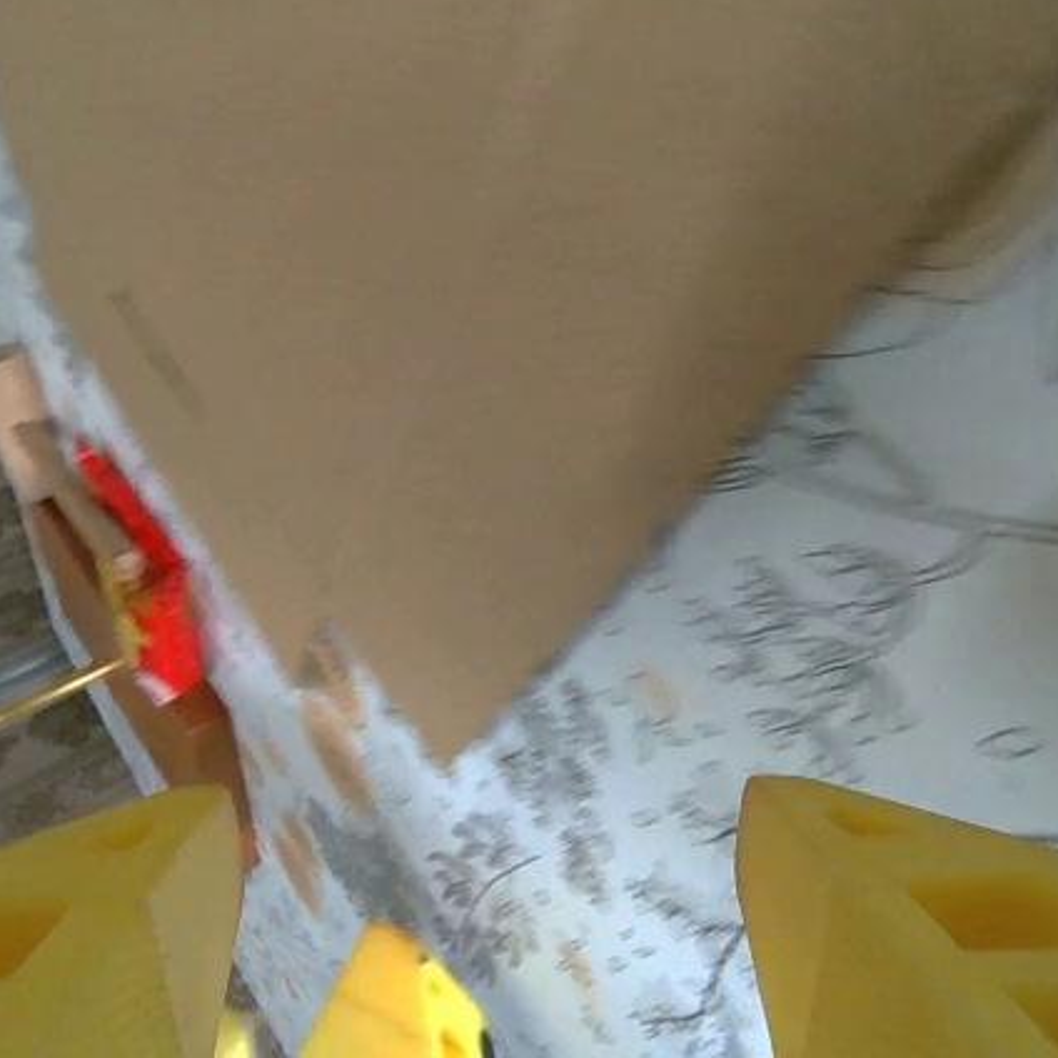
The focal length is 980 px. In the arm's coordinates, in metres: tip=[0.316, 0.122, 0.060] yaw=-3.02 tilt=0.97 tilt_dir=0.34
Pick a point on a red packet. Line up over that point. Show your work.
Red packet: at (153, 595)
Going straight down, the gripper lands at: (817, 615)
Error right in the image: about -0.232 m
Error up in the image: about -0.158 m (measured parallel to the ground, though from here the point appears above the landing spot)
Image right, in the arm's axes = (cos(yaw), sin(yaw)) = (cos(-3.02), sin(-3.02)) = (-0.993, -0.121)
Image up, in the arm's axes = (-sin(yaw), cos(yaw)) = (0.121, -0.993)
Move = error right * image right + error up * image up = -0.232 * (-0.993, -0.121) + (-0.158) * (0.121, -0.993) = (0.211, 0.185) m
New position = tip + move = (0.316, 0.122) + (0.211, 0.185) = (0.527, 0.307) m
Length of the move = sqrt(0.211^2 + 0.185^2) = 0.281 m
Lined up before the move (within 0.02 m)? 0.281 >= 0.02, so no
